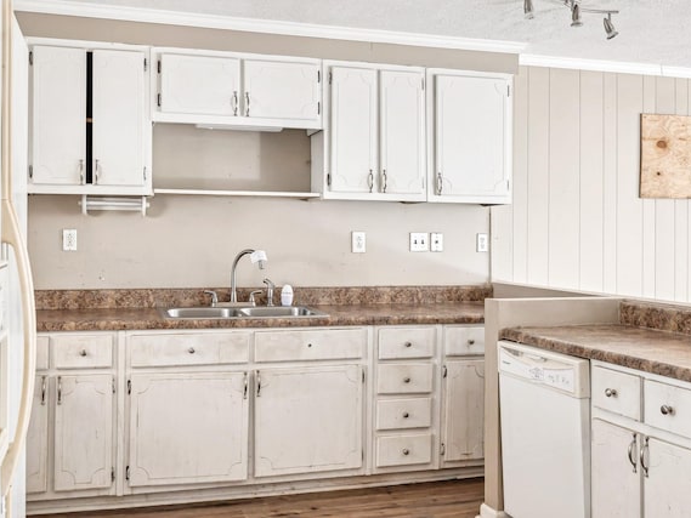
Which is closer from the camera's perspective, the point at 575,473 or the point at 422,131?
the point at 575,473

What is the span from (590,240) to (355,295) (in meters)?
1.66

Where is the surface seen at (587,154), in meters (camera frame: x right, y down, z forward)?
(1.54, -0.67, 4.67)

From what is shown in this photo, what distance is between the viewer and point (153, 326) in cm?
317

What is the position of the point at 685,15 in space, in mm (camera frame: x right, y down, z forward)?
(1704, -1224, 3684)

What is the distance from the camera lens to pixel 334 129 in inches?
147

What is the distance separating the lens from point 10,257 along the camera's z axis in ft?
5.57

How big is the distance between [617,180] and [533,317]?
2147 millimetres

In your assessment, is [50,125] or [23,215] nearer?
[23,215]

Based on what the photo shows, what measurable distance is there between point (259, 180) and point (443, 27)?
128 cm

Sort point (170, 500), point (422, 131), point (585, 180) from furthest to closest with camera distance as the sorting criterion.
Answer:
point (585, 180)
point (422, 131)
point (170, 500)

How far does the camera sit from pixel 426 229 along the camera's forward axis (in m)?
4.24

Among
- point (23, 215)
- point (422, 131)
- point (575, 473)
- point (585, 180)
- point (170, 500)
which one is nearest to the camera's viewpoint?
point (23, 215)

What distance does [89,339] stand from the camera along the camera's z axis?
3116mm

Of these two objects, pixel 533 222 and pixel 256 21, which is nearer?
pixel 256 21

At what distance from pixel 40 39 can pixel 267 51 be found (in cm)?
112

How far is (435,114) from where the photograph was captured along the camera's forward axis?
3.91 m

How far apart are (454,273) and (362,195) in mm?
852

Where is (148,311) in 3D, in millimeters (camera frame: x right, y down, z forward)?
(-979, 260, 3596)

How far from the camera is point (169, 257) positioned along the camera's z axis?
378 centimetres

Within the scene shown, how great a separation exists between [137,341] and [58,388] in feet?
1.25

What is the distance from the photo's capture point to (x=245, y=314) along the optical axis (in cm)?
370

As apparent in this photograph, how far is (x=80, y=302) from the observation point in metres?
3.62
